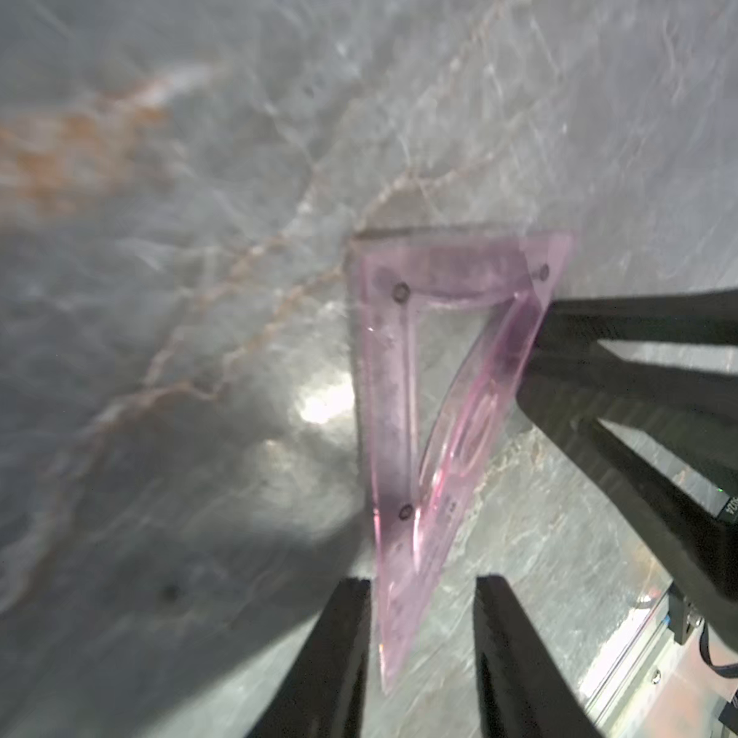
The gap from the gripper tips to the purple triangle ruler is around 7 cm.
